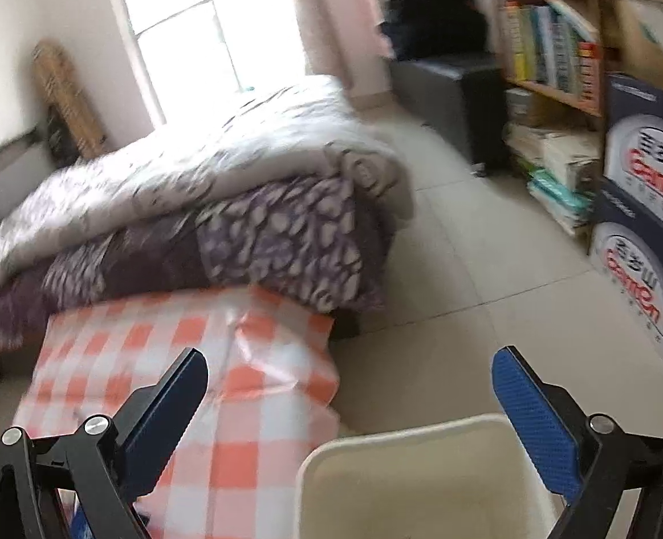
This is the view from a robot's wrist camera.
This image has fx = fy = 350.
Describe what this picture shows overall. A gripper with dark jaws and blue pads reaches into a bright room with a bed covered in patterned bedding. In front are a checked red and white cover and an empty pale container. Shelves of books and dark printed boxes stand on the right, and a window lets in light at the back.
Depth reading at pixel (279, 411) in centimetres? 36.4 cm.
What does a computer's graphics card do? It processes and produces the images that are shown on the screen.
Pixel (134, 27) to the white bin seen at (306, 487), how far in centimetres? 305.4 cm.
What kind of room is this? A bedroom
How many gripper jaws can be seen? There are two gripper jaws.
